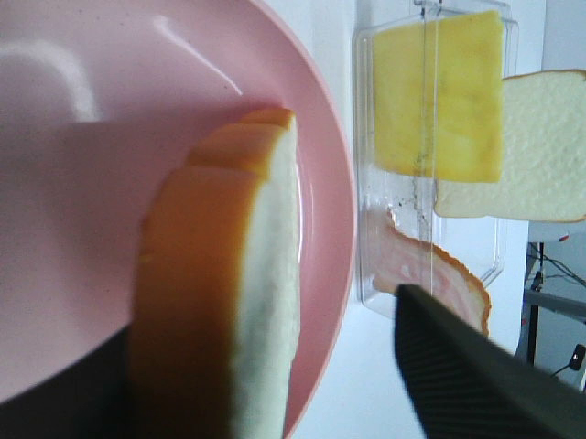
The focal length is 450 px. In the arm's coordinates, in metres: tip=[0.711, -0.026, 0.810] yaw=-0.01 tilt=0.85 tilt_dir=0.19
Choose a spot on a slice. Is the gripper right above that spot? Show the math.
Slice: at (542, 185)
Where the gripper would land: (140, 254)
Error right in the image ≈ 0.258 m
Error up in the image ≈ 0.004 m
Image right, in the arm's axes = (cos(yaw), sin(yaw)) = (cos(-0.01), sin(-0.01)) = (1.000, -0.010)
Image up, in the arm's axes = (-sin(yaw), cos(yaw)) = (0.010, 1.000)
Move = error right * image right + error up * image up = 0.258 * (1.000, -0.010) + 0.004 * (0.010, 1.000) = (0.258, 0.001) m
Target = tip + move = (0.711, -0.026) + (0.258, 0.001) = (0.969, -0.025) m
Length of the move = sqrt(0.258^2 + 0.001^2) = 0.258 m
Lined up (within 0.02 m)? 0.258 >= 0.02, so no
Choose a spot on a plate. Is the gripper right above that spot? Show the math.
Plate: at (113, 86)
Where the gripper would land: (140, 254)
Error right in the image ≈ -0.006 m
Error up in the image ≈ 0.060 m
Image right, in the arm's axes = (cos(yaw), sin(yaw)) = (cos(-0.01), sin(-0.01)) = (1.000, -0.010)
Image up, in the arm's axes = (-sin(yaw), cos(yaw)) = (0.010, 1.000)
Move = error right * image right + error up * image up = -0.006 * (1.000, -0.010) + 0.060 * (0.010, 1.000) = (-0.005, 0.060) m
Target = tip + move = (0.711, -0.026) + (-0.005, 0.060) = (0.706, 0.034) m
Length of the move = sqrt((-0.005)^2 + 0.060^2) = 0.060 m
Lined up (within 0.02 m)? 0.060 >= 0.02, so no
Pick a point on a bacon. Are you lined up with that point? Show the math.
Bacon: at (404, 260)
Where the gripper would land: (140, 254)
Error right in the image ≈ 0.153 m
Error up in the image ≈ -0.034 m
Image right, in the arm's axes = (cos(yaw), sin(yaw)) = (cos(-0.01), sin(-0.01)) = (1.000, -0.010)
Image up, in the arm's axes = (-sin(yaw), cos(yaw)) = (0.010, 1.000)
Move = error right * image right + error up * image up = 0.153 * (1.000, -0.010) + (-0.034) * (0.010, 1.000) = (0.153, -0.036) m
Target = tip + move = (0.711, -0.026) + (0.153, -0.036) = (0.864, -0.062) m
Length of the move = sqrt(0.153^2 + (-0.036)^2) = 0.157 m
Lined up (within 0.02 m)? 0.157 >= 0.02, so no
